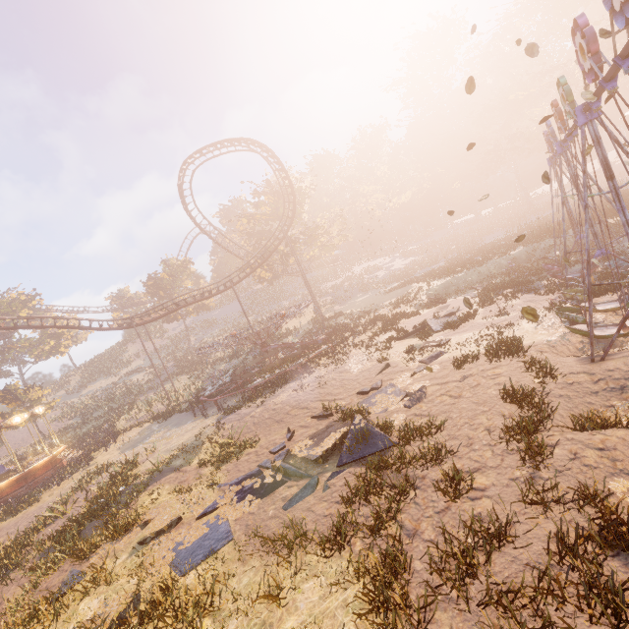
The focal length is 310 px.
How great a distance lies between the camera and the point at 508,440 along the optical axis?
6.66 metres

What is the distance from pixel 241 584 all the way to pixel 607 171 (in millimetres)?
12155

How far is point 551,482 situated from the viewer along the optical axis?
527 cm

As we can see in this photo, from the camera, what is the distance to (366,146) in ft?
213

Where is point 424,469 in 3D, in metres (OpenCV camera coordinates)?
(2.56, 3.61, 7.34)

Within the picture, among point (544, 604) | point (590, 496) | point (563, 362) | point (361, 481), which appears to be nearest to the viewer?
point (544, 604)

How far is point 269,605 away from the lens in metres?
5.65

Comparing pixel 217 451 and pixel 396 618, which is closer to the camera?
pixel 396 618

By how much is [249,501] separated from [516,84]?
72.0m

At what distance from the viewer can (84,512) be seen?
12.7 meters

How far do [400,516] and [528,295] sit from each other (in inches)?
604

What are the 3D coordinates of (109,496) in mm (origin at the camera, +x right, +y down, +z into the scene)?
(-8837, 7862, 13562)

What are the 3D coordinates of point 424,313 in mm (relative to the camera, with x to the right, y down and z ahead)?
(8177, -110, 23469)

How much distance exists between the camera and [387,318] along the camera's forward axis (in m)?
25.6

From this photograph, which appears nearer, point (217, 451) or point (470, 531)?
point (470, 531)

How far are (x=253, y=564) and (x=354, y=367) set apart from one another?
36.6 feet

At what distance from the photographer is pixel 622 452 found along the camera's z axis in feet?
18.8

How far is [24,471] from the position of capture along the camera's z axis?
2192 centimetres

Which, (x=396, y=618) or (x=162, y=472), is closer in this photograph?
(x=396, y=618)

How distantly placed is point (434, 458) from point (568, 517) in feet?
9.24

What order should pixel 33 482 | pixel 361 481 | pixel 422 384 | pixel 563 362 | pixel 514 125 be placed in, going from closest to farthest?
pixel 361 481
pixel 563 362
pixel 422 384
pixel 33 482
pixel 514 125

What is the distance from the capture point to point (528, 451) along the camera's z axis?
636 cm

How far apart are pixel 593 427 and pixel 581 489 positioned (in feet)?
6.42
